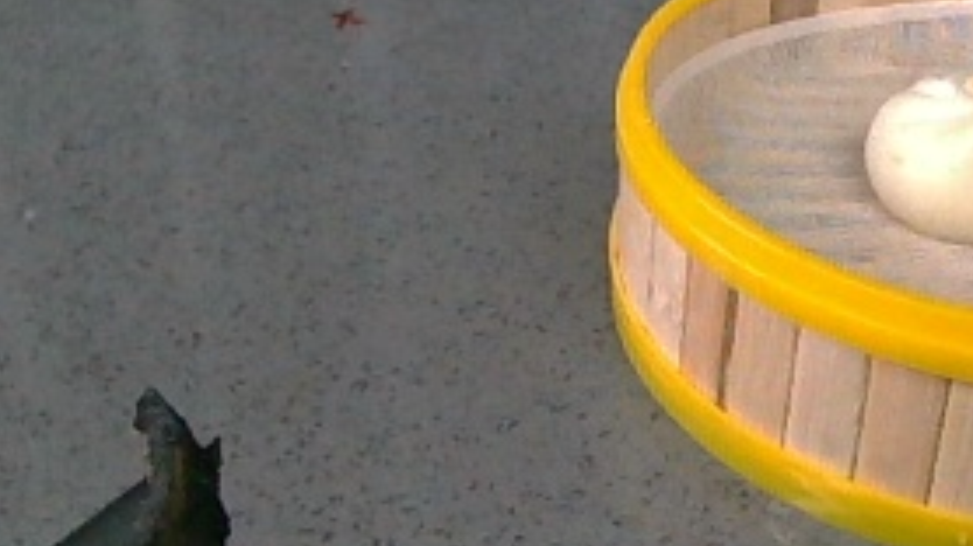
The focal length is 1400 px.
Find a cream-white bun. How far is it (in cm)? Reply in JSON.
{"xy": [967, 155], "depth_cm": 36.8}
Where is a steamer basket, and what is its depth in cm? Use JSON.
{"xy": [967, 435], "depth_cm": 29.7}
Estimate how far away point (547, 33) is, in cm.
53.8
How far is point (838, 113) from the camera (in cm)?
43.3
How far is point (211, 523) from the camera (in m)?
0.097
